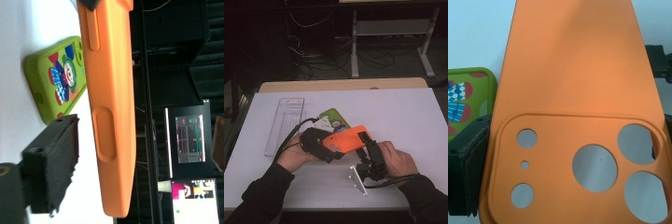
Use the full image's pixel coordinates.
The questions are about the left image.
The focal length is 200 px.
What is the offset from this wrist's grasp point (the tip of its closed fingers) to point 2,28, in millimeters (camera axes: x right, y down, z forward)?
(-103, -73, 55)

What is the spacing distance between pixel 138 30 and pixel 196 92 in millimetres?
578

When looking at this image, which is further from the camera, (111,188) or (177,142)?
(177,142)

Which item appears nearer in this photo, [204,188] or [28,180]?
[28,180]

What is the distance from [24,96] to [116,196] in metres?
0.135

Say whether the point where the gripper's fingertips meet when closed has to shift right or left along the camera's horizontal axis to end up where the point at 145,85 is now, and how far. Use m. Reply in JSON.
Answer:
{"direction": "right", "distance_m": 0.171}

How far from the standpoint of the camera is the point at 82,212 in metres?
0.294

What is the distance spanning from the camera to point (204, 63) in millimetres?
1675

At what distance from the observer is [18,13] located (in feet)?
0.616

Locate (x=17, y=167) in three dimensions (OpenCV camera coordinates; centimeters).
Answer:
(-2.9, 1.7, 6.3)

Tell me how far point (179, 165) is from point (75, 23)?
1.291 metres

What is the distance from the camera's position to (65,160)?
8.0 centimetres

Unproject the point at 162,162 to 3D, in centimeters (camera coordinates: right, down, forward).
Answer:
(36.7, 35.9, 143.5)

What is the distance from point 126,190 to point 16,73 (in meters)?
0.139

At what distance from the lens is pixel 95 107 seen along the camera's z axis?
0.079 metres

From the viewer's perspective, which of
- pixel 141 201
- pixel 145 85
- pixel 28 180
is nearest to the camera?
pixel 28 180

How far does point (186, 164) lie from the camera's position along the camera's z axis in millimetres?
1375

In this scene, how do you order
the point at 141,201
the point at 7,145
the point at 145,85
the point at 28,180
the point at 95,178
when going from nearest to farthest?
the point at 28,180 → the point at 7,145 → the point at 95,178 → the point at 145,85 → the point at 141,201

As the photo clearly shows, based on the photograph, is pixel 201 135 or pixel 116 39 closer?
pixel 116 39

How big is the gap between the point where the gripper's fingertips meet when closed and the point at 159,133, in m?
1.381

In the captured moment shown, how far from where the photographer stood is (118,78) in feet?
0.278

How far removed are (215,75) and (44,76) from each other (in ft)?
5.737

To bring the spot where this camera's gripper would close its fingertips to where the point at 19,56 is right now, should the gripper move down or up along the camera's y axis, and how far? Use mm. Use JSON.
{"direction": "up", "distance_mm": 56}

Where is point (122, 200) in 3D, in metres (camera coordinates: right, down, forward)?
(0.005, 0.041, 0.095)

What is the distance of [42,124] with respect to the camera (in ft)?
0.697

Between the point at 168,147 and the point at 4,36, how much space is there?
1.360 meters

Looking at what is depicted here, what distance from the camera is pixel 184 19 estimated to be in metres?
1.146
